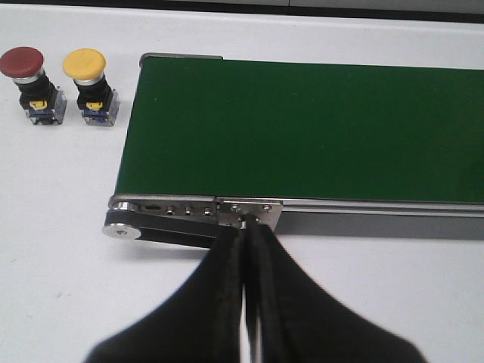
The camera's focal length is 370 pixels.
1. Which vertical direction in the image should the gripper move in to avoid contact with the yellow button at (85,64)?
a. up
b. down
b.
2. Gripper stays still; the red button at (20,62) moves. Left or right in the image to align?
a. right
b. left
a.
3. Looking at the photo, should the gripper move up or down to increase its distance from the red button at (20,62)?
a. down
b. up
a.
